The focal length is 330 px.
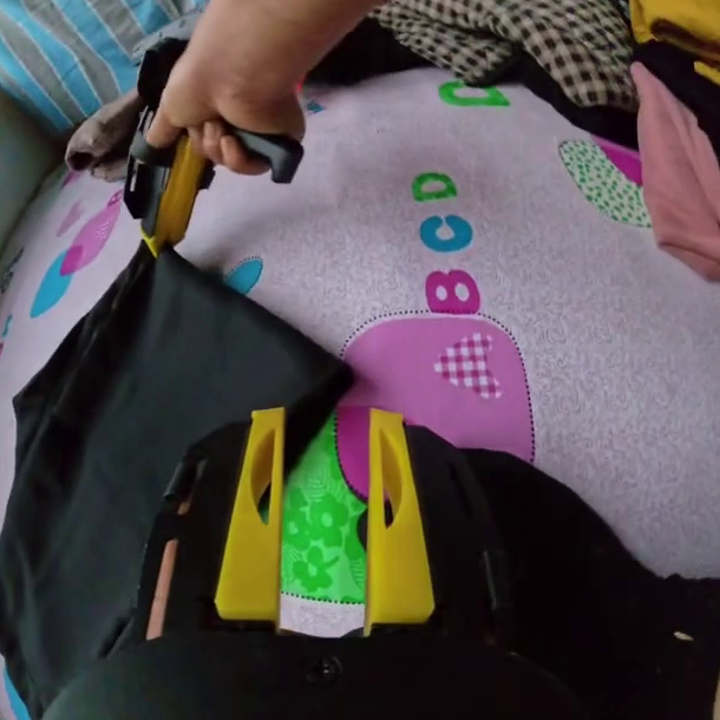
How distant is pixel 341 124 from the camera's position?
35.0cm

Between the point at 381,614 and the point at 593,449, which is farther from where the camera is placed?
the point at 593,449

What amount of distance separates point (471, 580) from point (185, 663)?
6.2cm

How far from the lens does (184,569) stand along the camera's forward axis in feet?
0.185

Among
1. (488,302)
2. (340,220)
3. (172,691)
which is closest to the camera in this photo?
(172,691)

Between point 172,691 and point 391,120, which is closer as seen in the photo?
point 172,691

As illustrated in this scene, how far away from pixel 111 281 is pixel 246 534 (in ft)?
1.321

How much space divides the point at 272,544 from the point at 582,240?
0.998 ft

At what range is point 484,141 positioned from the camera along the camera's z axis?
0.988 ft

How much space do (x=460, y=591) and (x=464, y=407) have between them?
14.9 cm

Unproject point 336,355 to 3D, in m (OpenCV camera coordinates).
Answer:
(-0.016, -0.003, 0.228)

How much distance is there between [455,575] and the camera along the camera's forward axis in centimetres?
6.4

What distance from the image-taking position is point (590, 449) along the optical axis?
6.97 inches

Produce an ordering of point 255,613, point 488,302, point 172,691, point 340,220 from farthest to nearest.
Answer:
point 340,220
point 488,302
point 255,613
point 172,691

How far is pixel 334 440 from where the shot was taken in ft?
0.670

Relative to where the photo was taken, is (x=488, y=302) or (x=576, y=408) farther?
(x=488, y=302)

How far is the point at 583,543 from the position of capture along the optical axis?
141 mm

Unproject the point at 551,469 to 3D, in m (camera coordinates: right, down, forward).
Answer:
(0.118, 0.060, 0.177)

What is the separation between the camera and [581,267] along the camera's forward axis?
22.9cm

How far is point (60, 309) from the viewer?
343 millimetres

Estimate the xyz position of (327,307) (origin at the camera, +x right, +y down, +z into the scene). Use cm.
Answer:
(-2.4, -3.9, 24.8)

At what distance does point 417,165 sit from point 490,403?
0.771 feet

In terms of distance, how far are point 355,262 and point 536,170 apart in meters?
0.206
